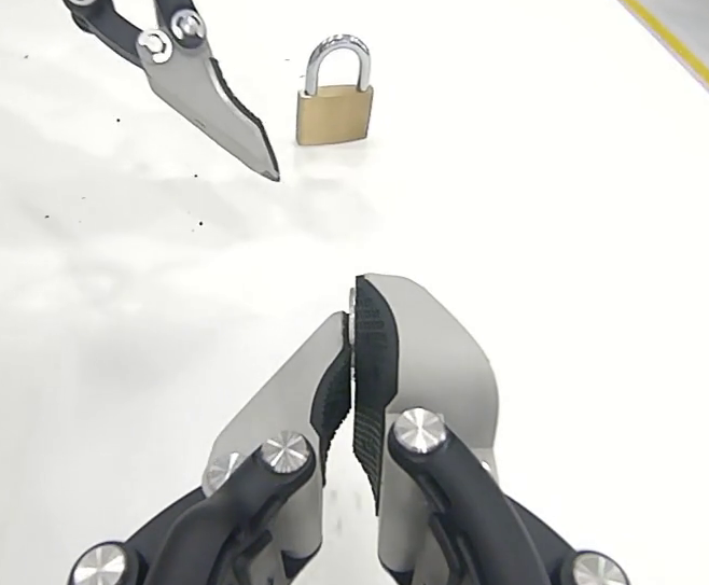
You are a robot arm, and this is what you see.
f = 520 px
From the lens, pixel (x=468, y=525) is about 7 cm away.
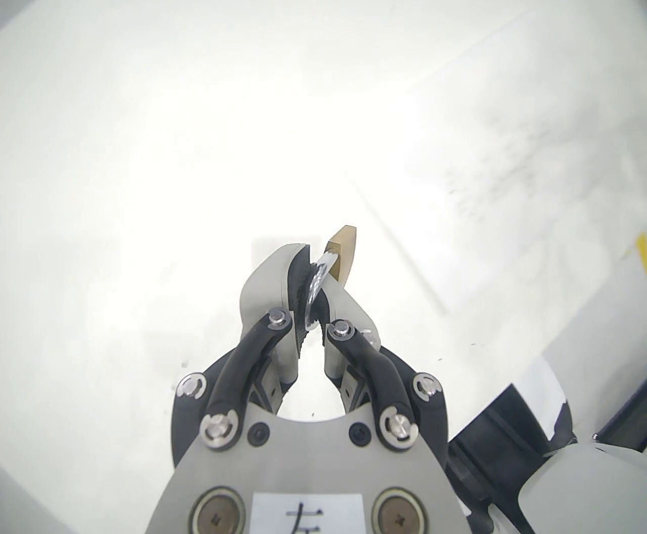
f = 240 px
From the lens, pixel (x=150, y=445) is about 22 cm away.
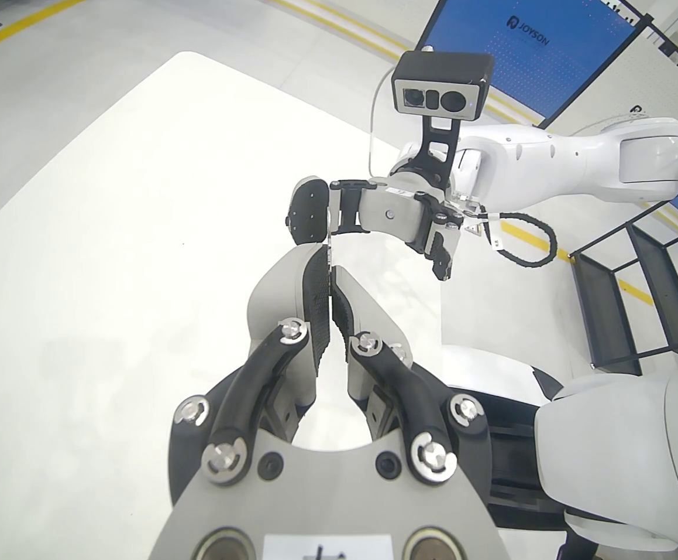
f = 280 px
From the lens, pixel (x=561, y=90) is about 240 cm away.
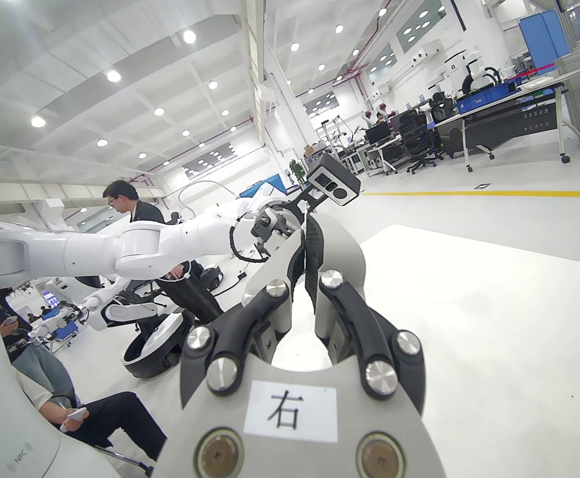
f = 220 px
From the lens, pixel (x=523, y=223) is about 147 cm away.
